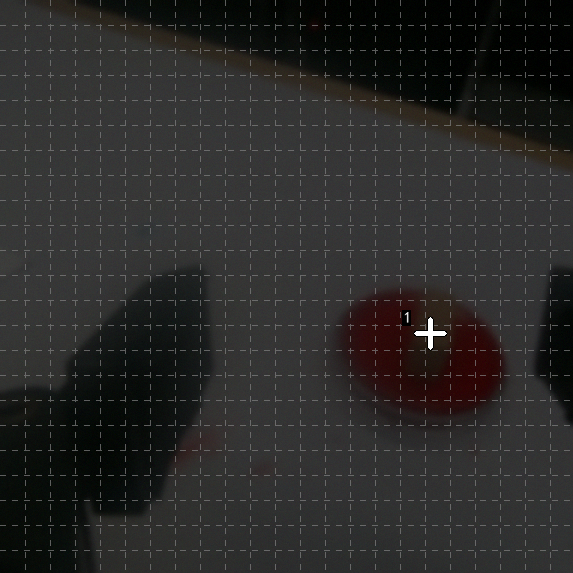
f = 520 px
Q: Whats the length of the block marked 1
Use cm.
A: 4.0
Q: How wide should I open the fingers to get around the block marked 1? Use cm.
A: 1.6
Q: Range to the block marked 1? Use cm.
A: 21.2
